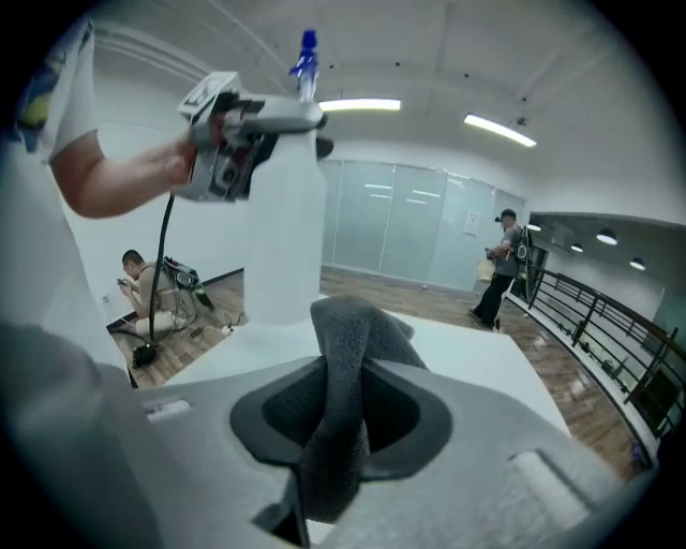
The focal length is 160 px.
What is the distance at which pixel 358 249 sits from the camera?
3544 millimetres

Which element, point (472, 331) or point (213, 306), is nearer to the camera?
point (472, 331)

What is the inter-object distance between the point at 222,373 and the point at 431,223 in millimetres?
3663

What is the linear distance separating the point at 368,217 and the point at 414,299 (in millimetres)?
1907

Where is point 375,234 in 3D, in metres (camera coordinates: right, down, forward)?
(0.643, -0.874, 3.364)

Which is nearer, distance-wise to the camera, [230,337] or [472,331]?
[230,337]

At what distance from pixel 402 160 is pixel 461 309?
3044 mm

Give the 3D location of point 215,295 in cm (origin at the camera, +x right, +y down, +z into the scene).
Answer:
(-179.1, 27.9, 188.3)

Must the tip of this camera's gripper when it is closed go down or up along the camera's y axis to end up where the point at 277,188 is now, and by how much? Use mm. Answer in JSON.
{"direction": "up", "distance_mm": 128}

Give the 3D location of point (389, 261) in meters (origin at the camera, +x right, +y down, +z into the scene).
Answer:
(0.966, -0.309, 3.472)

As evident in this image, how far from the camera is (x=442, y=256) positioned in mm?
3172

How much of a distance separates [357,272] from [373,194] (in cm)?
173.0

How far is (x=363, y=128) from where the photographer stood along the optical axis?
271.3cm

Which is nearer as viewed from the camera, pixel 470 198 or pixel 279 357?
pixel 279 357

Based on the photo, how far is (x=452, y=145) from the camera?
241.5 centimetres

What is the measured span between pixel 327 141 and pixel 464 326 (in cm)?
253.9

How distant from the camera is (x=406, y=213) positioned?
3094mm

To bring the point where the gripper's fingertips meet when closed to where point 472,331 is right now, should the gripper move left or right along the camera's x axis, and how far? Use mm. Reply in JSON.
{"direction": "right", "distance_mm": 470}

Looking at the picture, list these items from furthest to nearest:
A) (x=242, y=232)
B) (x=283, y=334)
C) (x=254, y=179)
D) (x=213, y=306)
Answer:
(x=242, y=232) → (x=213, y=306) → (x=283, y=334) → (x=254, y=179)

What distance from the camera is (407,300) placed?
257.7 cm

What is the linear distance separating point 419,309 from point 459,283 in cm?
174.5

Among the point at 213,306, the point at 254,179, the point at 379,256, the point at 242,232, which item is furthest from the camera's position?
the point at 379,256

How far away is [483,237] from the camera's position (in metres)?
2.81

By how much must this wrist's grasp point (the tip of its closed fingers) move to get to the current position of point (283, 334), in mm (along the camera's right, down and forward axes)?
(-164, 109, 309)

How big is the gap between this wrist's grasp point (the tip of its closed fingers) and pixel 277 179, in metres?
0.15

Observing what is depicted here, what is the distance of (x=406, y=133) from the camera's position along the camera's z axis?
256.8cm

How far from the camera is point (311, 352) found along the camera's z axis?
371 millimetres
